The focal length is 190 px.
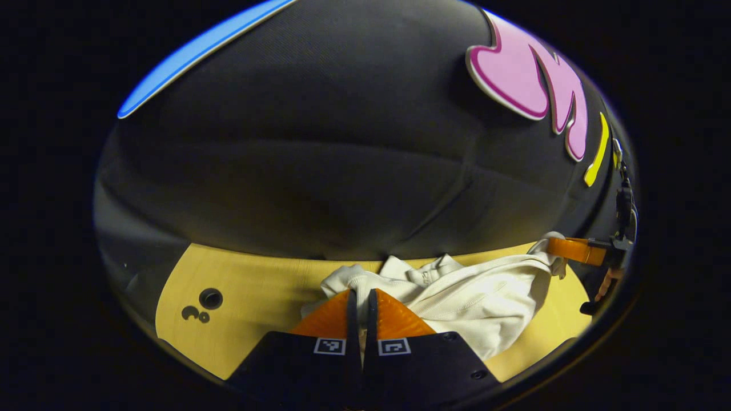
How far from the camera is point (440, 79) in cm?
8.5

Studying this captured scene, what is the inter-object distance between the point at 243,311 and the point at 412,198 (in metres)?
0.314

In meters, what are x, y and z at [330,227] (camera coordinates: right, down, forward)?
(-0.042, 0.023, 0.211)

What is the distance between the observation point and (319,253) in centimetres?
27.0

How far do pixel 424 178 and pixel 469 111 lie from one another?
0.081 m

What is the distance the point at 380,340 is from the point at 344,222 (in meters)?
0.153

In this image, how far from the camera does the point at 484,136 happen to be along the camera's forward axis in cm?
12.2

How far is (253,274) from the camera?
10.62 inches

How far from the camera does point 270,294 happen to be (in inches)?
9.66

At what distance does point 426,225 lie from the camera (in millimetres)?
221

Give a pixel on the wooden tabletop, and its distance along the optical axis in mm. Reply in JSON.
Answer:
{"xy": [257, 285], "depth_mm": 253}

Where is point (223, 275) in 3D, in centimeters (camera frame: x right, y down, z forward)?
(-27.2, 14.2, 24.8)

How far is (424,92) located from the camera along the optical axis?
0.096m

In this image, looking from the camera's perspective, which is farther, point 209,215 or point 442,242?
point 442,242

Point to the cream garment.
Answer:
(473, 294)

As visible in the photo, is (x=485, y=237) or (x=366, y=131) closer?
(x=366, y=131)

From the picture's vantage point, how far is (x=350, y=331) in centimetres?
7.4

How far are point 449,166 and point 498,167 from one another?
0.063m

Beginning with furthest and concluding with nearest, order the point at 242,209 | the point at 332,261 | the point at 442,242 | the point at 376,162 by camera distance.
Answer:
1. the point at 332,261
2. the point at 442,242
3. the point at 242,209
4. the point at 376,162
